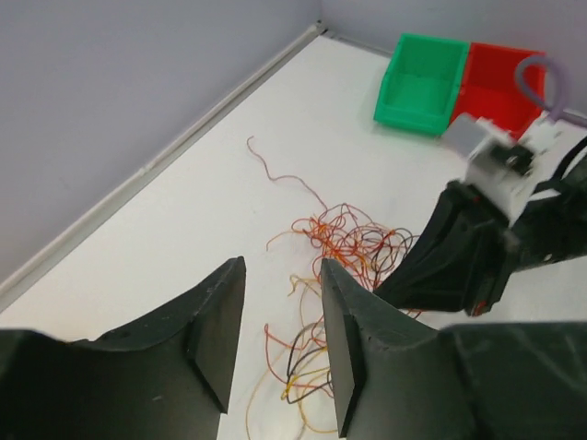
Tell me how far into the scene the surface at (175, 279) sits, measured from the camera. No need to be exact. About 52 cm.
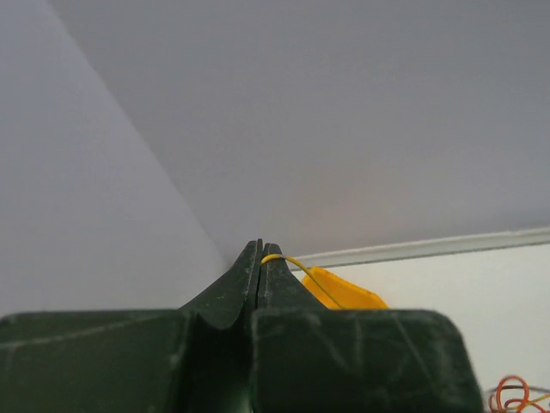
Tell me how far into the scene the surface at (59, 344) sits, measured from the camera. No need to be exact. About 3 cm.
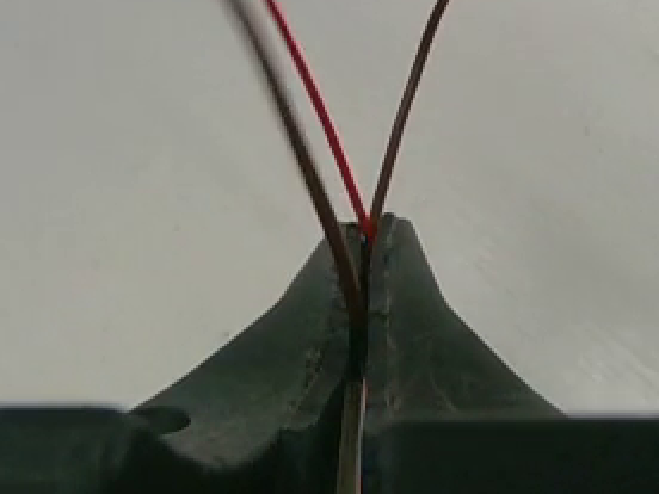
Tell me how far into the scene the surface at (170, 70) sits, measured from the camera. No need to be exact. About 33 cm.
